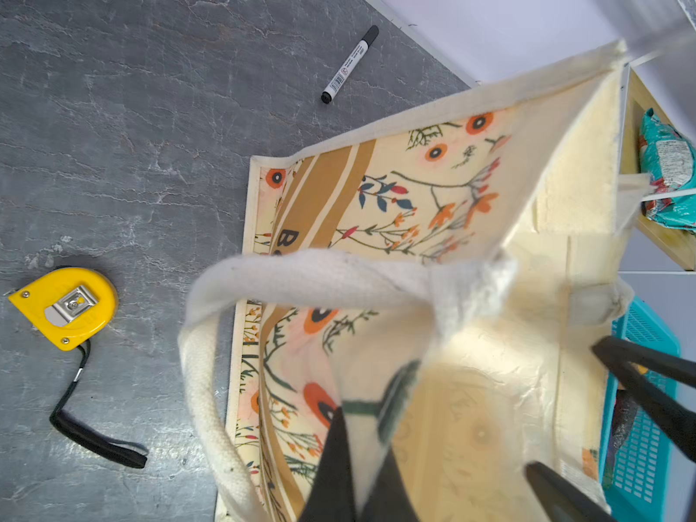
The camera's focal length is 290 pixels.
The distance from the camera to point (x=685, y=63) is 0.411 metres.
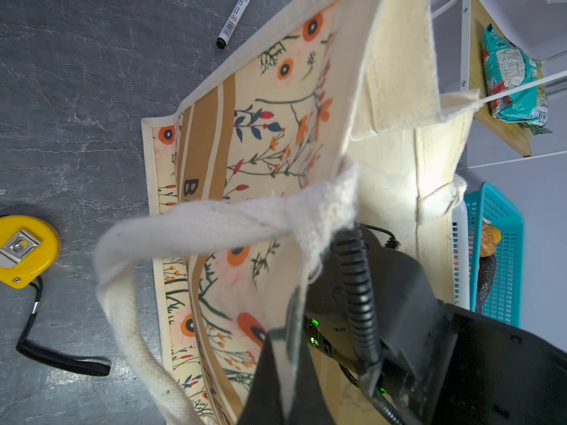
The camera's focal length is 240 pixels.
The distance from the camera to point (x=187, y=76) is 0.322 metres.
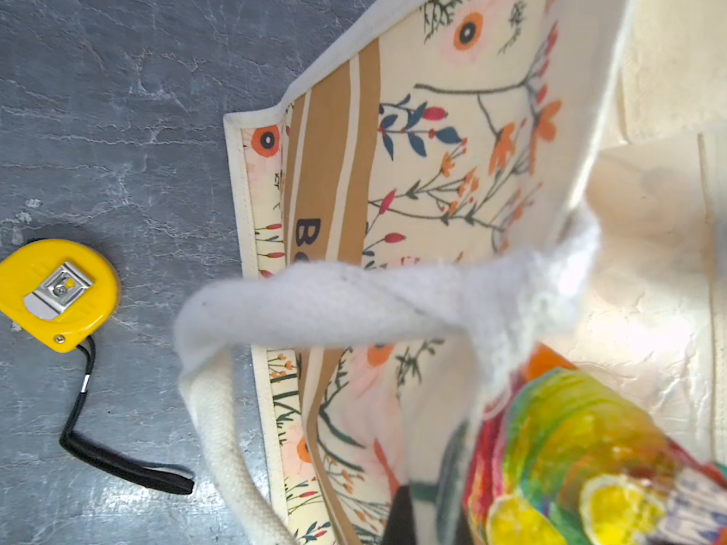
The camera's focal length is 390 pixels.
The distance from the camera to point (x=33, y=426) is 0.280 metres.
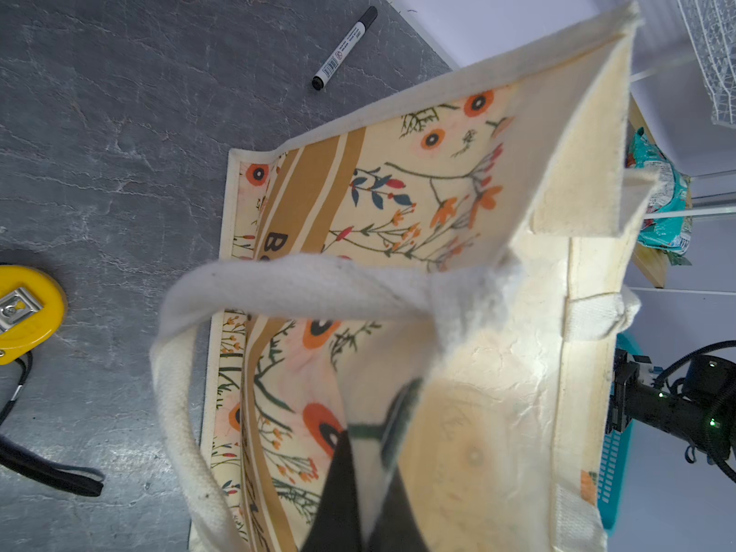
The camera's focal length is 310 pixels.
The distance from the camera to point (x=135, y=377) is 0.262 metres.
